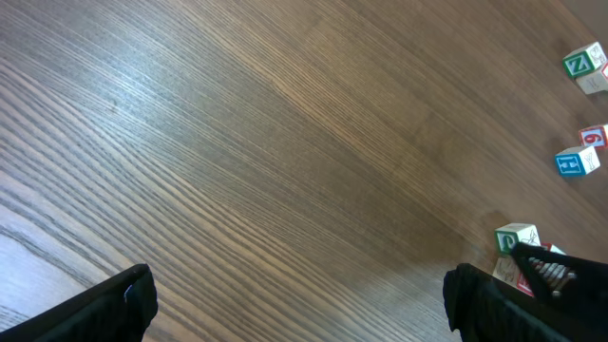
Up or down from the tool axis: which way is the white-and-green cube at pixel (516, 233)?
down

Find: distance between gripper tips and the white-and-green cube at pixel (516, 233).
~34.6 cm

